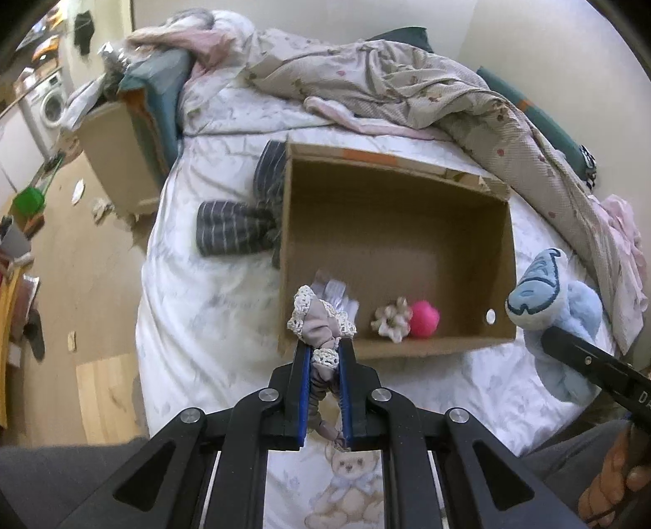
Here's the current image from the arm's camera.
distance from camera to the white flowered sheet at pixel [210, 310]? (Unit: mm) 298
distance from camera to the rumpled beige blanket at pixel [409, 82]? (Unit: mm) 603
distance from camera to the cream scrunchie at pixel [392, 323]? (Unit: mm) 295
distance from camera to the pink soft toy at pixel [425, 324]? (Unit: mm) 293
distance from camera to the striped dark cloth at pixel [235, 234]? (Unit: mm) 342
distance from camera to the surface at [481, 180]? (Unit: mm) 332
